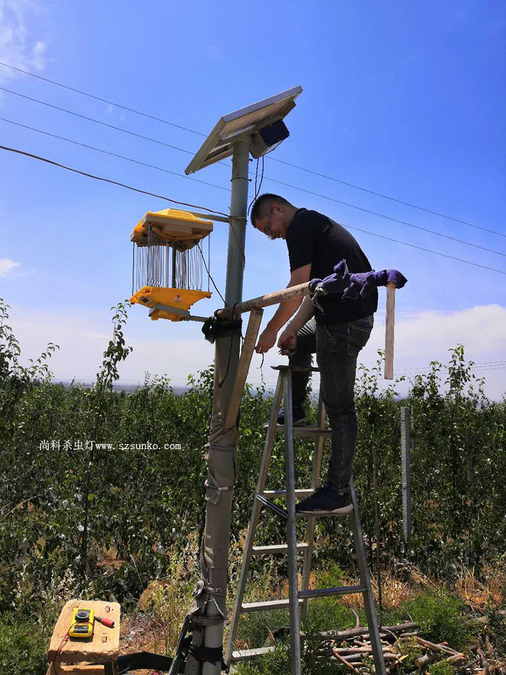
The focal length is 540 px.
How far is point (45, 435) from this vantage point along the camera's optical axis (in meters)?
8.18

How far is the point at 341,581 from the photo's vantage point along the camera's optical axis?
472cm

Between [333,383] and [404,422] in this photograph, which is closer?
[333,383]

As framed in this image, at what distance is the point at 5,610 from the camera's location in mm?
3783

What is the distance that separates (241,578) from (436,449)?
3.97m

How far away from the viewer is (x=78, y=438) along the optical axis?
20.8 ft

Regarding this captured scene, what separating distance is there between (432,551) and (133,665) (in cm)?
364

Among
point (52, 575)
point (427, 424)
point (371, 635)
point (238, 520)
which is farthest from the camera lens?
point (427, 424)

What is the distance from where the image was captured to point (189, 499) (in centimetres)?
534

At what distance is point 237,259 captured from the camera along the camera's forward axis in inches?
111

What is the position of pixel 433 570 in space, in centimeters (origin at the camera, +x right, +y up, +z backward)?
(174, -224, -519)

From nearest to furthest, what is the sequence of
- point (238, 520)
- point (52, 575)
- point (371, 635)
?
point (371, 635) < point (52, 575) < point (238, 520)

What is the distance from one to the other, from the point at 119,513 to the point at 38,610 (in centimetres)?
131

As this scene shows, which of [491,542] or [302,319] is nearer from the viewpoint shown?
[302,319]

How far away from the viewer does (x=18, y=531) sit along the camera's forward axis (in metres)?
4.02

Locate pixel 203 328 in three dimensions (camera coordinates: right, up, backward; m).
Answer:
(-0.26, 0.05, -2.81)

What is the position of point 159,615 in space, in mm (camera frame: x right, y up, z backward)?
(-676, -2017, -3908)

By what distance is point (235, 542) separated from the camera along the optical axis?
197 inches

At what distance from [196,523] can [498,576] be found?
2671 mm

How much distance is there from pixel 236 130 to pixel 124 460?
556 centimetres

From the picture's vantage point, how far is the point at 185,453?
19.1 ft

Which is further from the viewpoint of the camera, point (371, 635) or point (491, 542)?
point (491, 542)

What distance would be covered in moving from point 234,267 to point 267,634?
92.0 inches
